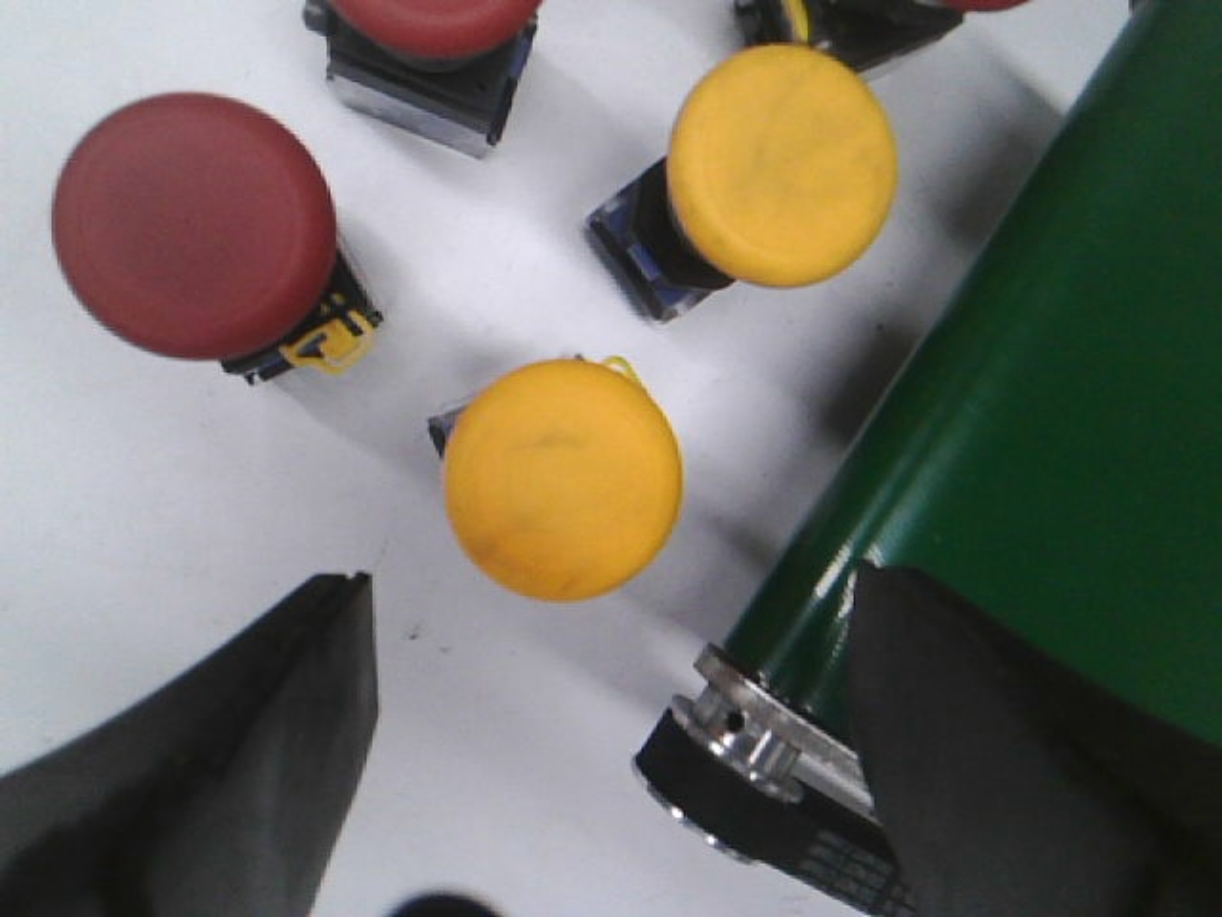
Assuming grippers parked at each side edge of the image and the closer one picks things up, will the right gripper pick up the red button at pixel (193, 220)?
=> no
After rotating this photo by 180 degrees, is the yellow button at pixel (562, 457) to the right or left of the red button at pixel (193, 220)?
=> left
